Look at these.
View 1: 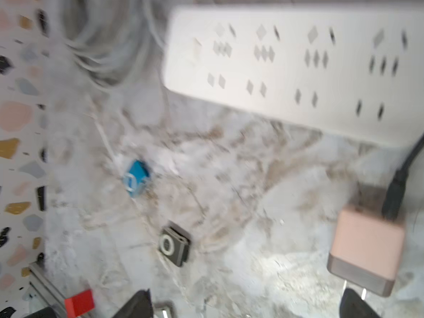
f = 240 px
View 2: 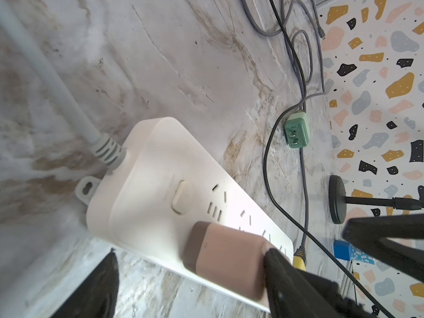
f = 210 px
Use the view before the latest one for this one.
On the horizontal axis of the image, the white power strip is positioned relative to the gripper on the right.
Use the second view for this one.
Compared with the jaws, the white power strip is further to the left in the image.
